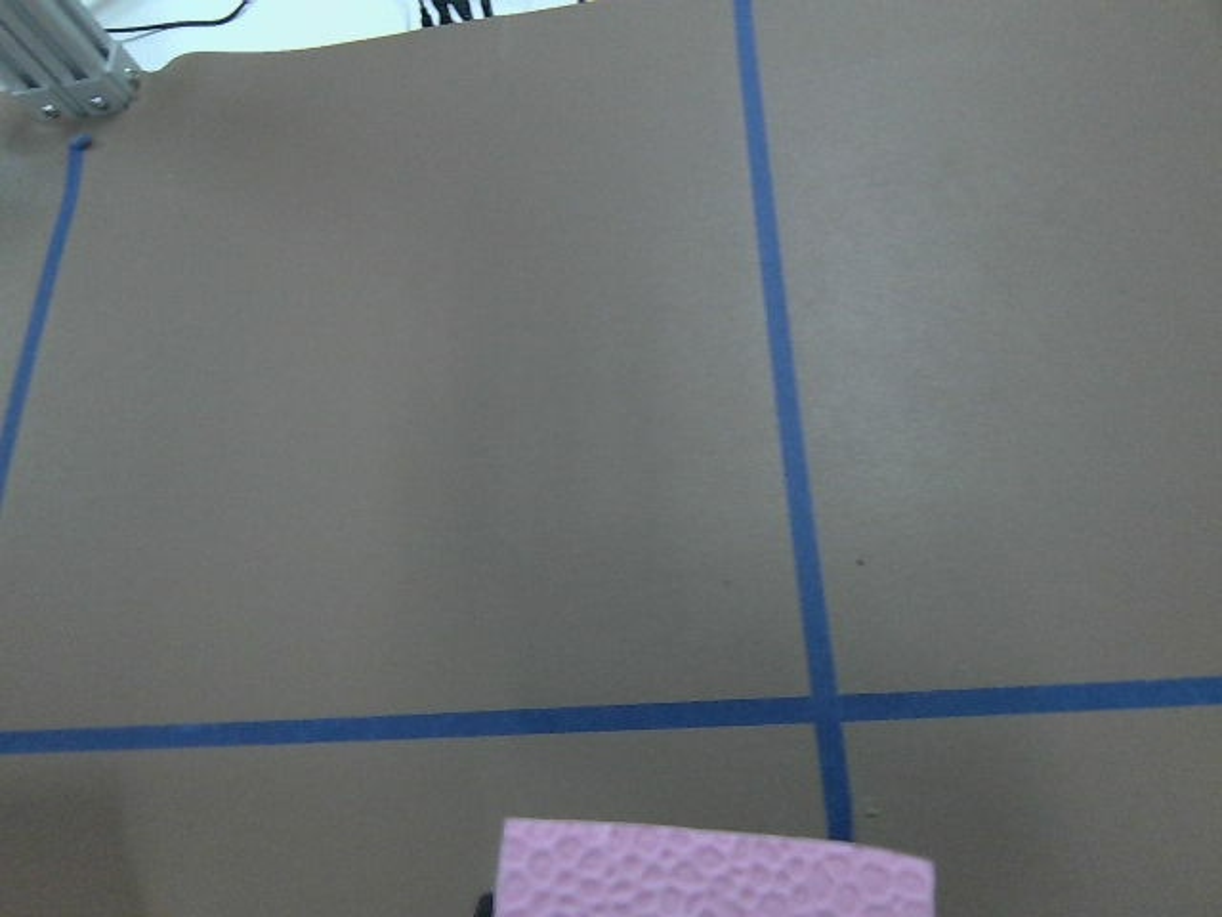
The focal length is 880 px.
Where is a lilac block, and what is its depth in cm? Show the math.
Pixel: (562, 868)
Opposite edges: (499, 868), (932, 868)
Apparent size = 932 - 499 = 433 px
Physical size: about 7.5 cm
Distance = focal length * physical size / apparent size = 880 * 7.5 / 433 = 15.2 cm
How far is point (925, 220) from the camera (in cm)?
41.3
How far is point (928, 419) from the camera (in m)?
0.375
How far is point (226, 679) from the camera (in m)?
0.385
